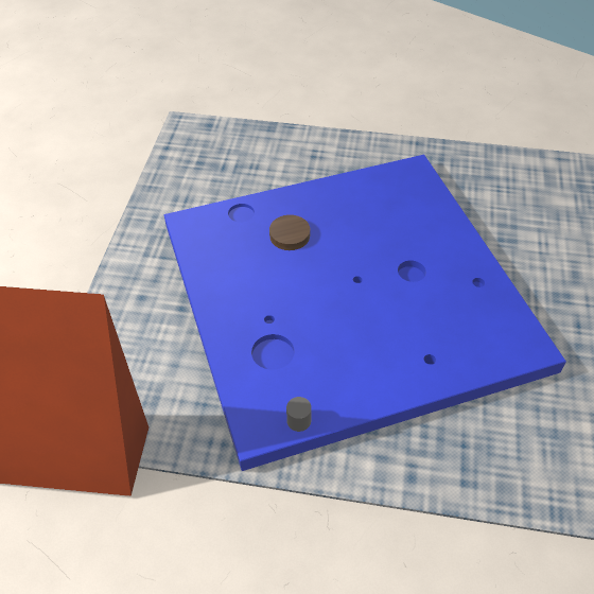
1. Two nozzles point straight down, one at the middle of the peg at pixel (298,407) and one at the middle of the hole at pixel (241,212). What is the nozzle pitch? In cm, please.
Approximately 17.3 cm
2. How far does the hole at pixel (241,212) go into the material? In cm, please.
Approximately 0.3 cm
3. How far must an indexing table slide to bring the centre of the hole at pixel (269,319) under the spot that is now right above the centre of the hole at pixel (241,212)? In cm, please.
Approximately 9.9 cm
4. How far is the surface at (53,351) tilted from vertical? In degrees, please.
Approximately 19°
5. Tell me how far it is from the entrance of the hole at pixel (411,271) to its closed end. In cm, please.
Approximately 0.6 cm
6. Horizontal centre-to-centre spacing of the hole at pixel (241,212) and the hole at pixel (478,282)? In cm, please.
Approximately 17.3 cm
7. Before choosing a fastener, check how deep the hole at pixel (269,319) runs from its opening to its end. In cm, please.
Approximately 0.5 cm
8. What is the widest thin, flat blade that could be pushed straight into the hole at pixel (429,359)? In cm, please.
Approximately 0.7 cm
